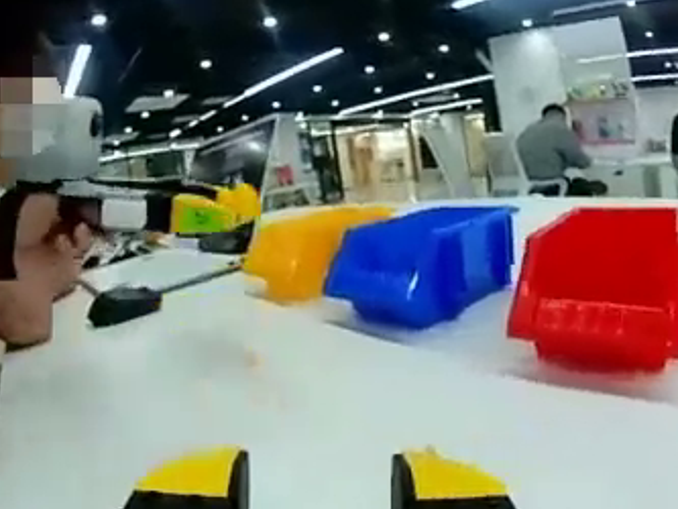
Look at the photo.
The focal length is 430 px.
Estimate, in the real 3D scene, the distance from the point at 662,298 to the point at 418,485. In inches, please.

12.3

what depth is the point at 243,446 at
In inches, please.

8.4

Find the depth of the point at 145,151. In inches, please.

194.7

The point at 591,442 — depth (inches)?

6.5

Which is at a greater distance from the camera, the point at 418,485 or the point at 241,318?

point at 241,318

Check: the point at 446,108 nearer than 90 in to camera?

No.

